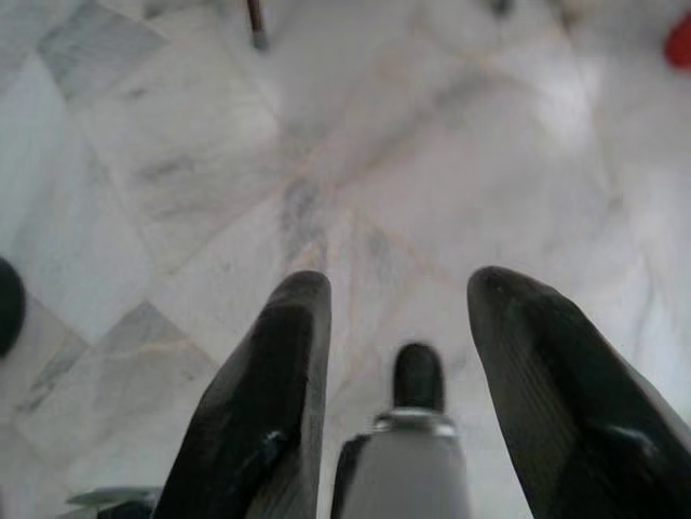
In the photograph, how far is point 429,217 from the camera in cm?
65.9

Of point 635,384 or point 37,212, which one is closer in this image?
point 635,384

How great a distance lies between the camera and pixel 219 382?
62mm

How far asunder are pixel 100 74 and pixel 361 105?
0.538 meters

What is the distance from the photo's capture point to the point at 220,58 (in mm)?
831

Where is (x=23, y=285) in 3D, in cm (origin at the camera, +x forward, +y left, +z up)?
(81.6, 60.3, -6.2)

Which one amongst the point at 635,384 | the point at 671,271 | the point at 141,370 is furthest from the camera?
the point at 141,370

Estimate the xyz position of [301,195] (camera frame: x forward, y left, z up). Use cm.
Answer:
(70.9, 7.0, 9.4)

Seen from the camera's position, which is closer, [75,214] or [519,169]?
[519,169]

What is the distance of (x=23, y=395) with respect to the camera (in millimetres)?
771

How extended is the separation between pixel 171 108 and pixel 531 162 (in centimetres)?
65.0

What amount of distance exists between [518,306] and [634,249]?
2.122ft

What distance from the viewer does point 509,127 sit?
0.664 m

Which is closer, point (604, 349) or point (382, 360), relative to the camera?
point (604, 349)

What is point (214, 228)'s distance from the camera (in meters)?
0.735

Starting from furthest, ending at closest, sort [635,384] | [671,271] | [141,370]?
[141,370], [671,271], [635,384]

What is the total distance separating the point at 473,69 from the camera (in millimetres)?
694

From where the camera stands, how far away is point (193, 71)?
0.835 metres

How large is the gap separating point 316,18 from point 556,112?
0.465m

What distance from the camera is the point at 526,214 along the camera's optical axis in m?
0.636

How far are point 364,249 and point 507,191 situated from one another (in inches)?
9.04

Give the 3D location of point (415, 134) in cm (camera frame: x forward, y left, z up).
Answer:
(68.9, -11.1, 18.7)
